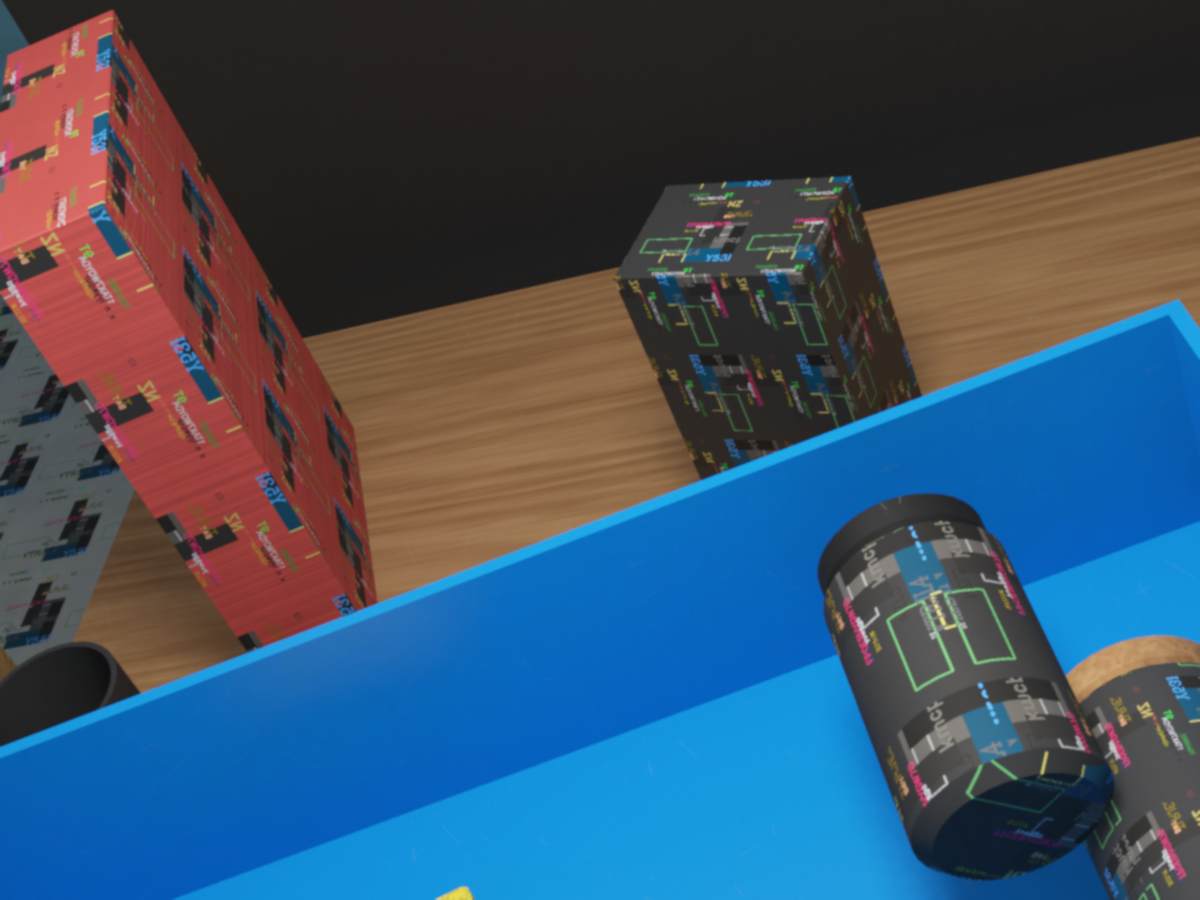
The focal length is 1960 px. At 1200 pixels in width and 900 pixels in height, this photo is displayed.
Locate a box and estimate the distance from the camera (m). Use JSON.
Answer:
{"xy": [764, 316], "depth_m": 0.853}

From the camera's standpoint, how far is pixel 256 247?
1265mm

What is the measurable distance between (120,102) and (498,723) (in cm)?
33.6

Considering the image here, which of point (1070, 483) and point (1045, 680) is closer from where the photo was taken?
point (1045, 680)

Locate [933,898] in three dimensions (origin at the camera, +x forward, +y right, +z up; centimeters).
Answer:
(76.6, 13.0, -17.5)

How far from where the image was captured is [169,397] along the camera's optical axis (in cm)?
87.2

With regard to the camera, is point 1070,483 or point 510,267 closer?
point 1070,483

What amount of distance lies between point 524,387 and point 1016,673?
489mm

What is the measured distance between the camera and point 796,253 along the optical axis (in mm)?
837

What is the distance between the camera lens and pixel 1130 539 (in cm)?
86.1

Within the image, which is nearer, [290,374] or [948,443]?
[948,443]

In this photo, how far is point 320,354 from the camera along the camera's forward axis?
3.987ft

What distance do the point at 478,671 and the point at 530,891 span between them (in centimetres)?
9.6

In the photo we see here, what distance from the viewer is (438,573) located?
102.0cm

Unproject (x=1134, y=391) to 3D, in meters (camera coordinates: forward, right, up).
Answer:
(0.810, 0.221, 0.024)

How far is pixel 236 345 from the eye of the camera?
941 millimetres

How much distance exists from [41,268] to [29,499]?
6.236ft

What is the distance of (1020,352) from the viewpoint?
989 millimetres
